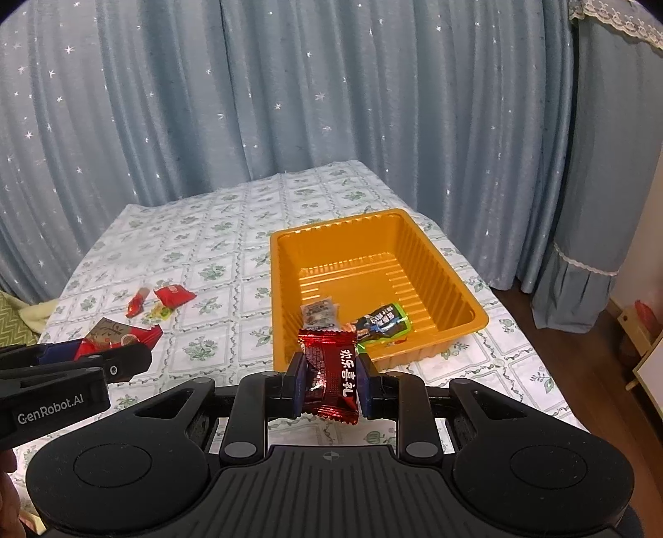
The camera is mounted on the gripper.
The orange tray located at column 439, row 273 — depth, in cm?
It's about 36.6 centimeters away.
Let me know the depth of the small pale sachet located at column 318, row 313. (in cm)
About 37.6 centimeters from the camera.
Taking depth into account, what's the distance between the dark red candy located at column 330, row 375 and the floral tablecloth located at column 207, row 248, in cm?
I'd say 53.8 centimeters.
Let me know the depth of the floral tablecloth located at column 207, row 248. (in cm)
Depth: 59.8 centimeters.
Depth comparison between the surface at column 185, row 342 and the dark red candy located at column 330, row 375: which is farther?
That's the surface at column 185, row 342.
